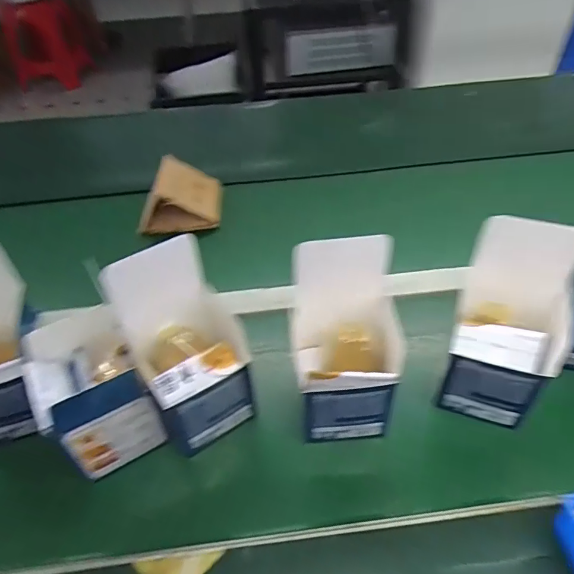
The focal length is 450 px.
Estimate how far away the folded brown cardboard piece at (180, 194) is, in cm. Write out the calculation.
Opposite edges: (142, 211), (221, 211)
Actual span ≈ 12.2 cm
Span in the image = 221 - 142 = 79 px
Distance from the camera = focal length * actual span / span in the image = 450 * 12.2 / 79 = 69.5 cm
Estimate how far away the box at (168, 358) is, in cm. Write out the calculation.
Opposite edges: (140, 250), (229, 431)
Actual span ≈ 18.2 cm
Span in the image = sqrt((229 - 140)^2 + (431 - 250)^2) = 202 px
Distance from the camera = focal length * actual span / span in the image = 450 * 18.2 / 202 = 40.5 cm
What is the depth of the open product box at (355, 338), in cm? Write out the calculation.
Opposite edges: (338, 239), (356, 439)
Actual span ≈ 18.1 cm
Span in the image = sqrt((356 - 338)^2 + (439 - 239)^2) = 201 px
Distance from the camera = focal length * actual span / span in the image = 450 * 18.1 / 201 = 40.5 cm
